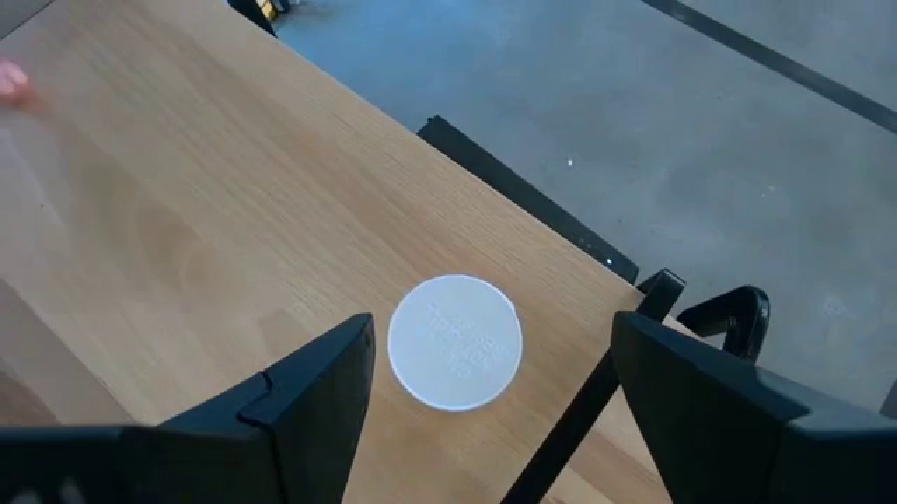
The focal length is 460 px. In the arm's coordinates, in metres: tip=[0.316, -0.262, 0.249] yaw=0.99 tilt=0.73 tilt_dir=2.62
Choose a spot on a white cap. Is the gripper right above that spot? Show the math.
White cap: pixel (456, 336)
Going straight down, the gripper lands at: (497, 354)
Error right in the picture ≈ -0.014 m
Error up in the picture ≈ 0.006 m
Picture right, in the arm's axes = (cos(yaw), sin(yaw)) = (cos(0.99), sin(0.99)) = (0.549, 0.836)
Picture up, in the arm's axes = (-sin(yaw), cos(yaw)) = (-0.836, 0.549)
Move = error right × picture right + error up × picture up = -0.014 × (0.549, 0.836) + 0.006 × (-0.836, 0.549) = (-0.013, -0.008) m
Goal = tip + move = (0.316, -0.262) + (-0.013, -0.008) = (0.303, -0.270) m
Distance to move = √((-0.013)² + (-0.008)²) = 0.015 m
Lined up (within 0.02 m)? 0.015 < 0.02, so yes
